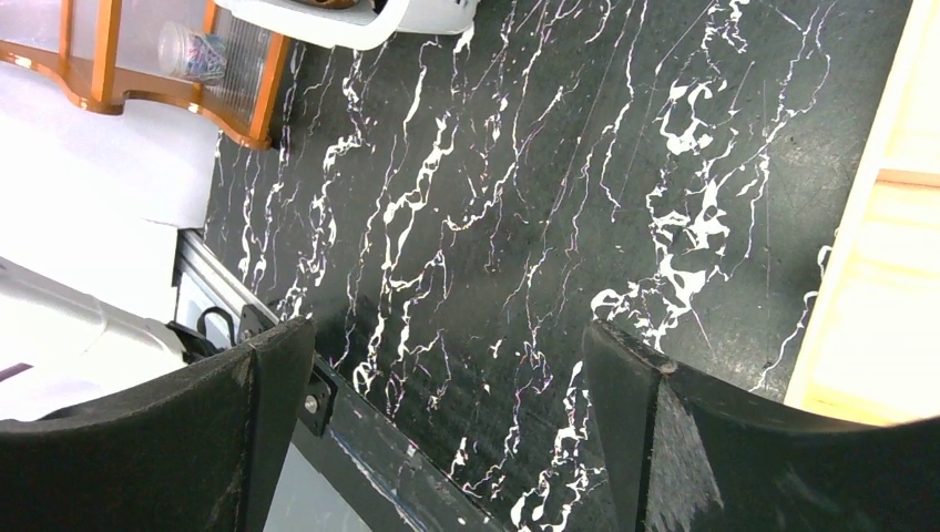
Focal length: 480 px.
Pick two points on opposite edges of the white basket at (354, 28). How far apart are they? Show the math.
Actual span ≈ 16.9 cm
Opposite edges: (255, 24), (471, 24)
Span in the image = 471 - 255 = 216 px
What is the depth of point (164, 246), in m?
0.715
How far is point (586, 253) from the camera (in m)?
0.324
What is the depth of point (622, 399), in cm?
11.3
